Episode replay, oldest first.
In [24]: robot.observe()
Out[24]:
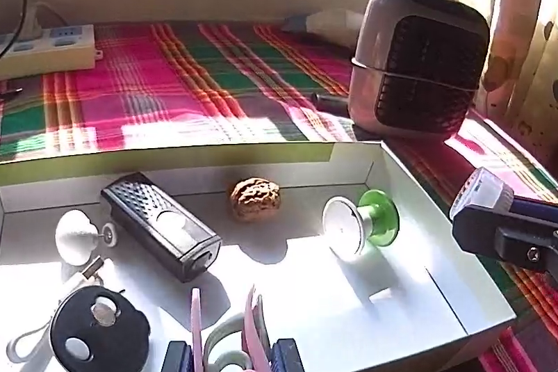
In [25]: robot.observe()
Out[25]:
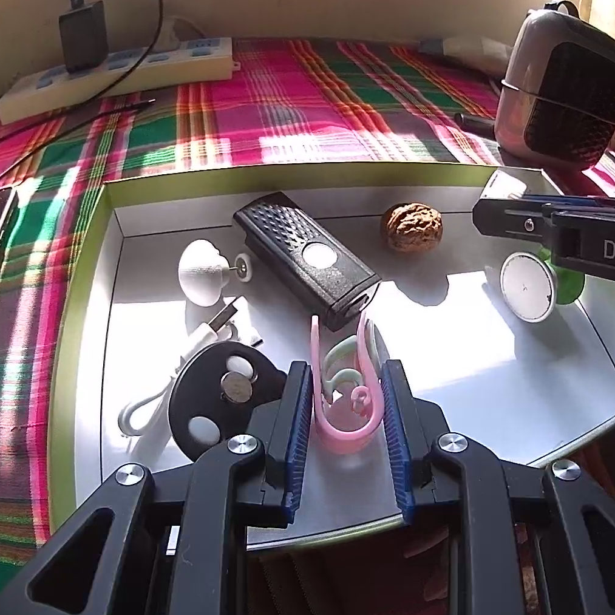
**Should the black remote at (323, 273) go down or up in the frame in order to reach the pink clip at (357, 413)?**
down

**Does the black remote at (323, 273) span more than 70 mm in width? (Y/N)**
N

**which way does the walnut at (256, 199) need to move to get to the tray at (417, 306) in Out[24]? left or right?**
right

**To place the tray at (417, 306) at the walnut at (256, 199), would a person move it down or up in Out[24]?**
up

